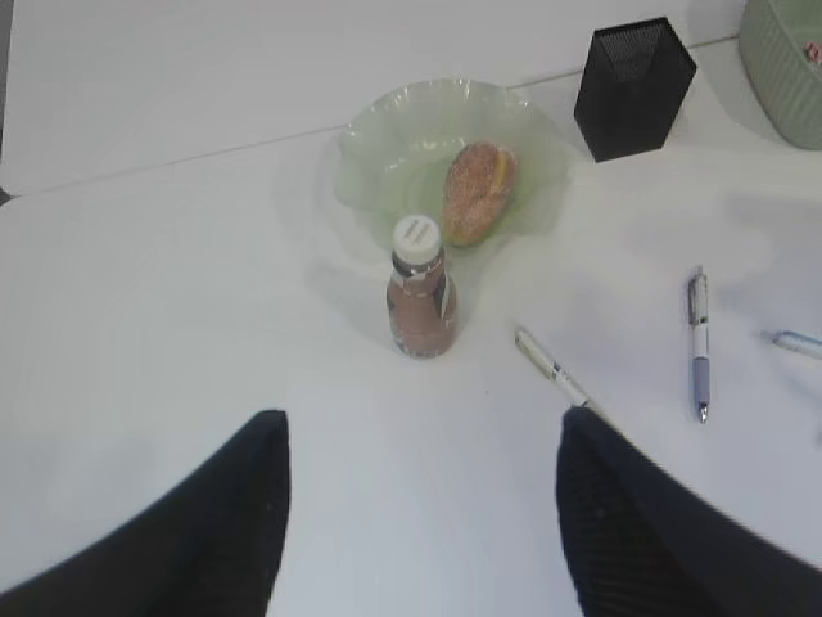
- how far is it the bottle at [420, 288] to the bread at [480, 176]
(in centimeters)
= 16.4
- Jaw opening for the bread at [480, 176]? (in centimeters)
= 5.8
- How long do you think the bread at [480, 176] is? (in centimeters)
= 10.0
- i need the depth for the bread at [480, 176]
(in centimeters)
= 57.2
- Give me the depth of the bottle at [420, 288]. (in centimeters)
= 45.5
